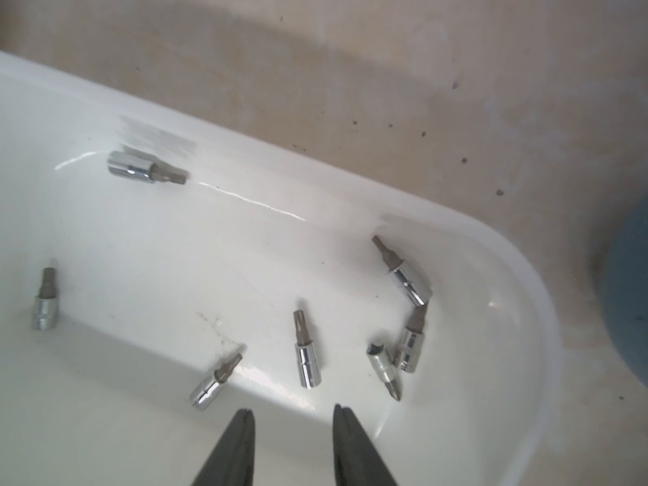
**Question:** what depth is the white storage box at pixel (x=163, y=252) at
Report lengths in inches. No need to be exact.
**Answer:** 6

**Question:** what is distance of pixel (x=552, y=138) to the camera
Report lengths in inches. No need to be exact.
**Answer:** 6

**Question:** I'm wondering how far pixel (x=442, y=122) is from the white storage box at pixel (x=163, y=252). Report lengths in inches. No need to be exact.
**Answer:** 6

